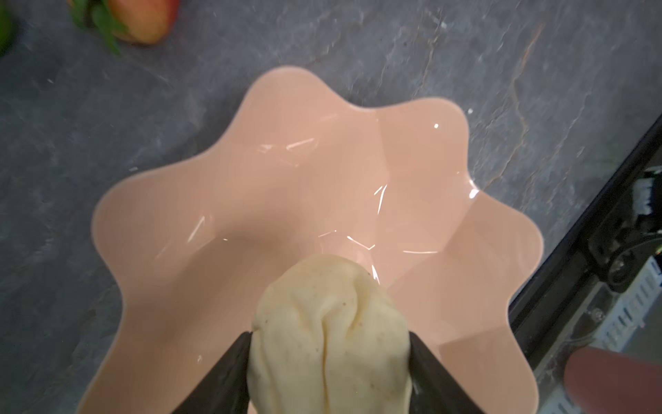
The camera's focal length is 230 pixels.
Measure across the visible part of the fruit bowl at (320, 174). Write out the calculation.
Actual size ≈ 24.2 cm
Edge pixels: (93, 240), (541, 240)
Apparent size = 541 - 93 = 448 px
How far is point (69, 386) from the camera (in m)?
0.151
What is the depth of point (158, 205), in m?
0.116
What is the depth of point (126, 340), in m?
0.116
